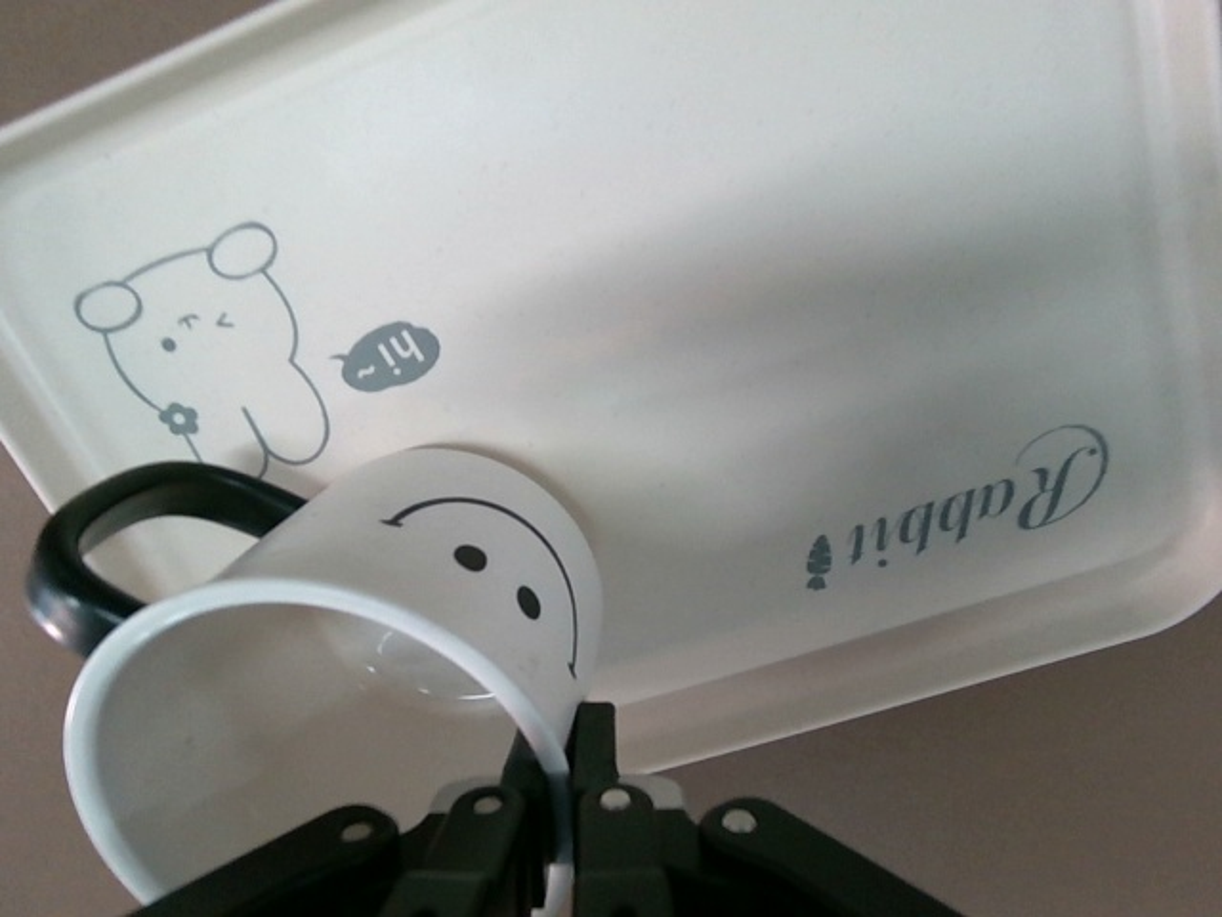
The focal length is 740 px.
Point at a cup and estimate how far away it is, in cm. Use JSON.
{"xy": [409, 619], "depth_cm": 12.2}
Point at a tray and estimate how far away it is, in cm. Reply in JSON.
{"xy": [829, 291], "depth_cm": 18.7}
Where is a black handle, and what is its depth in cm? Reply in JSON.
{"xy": [79, 606], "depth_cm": 14.7}
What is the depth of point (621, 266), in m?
0.187
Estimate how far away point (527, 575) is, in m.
0.159
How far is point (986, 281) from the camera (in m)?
0.185
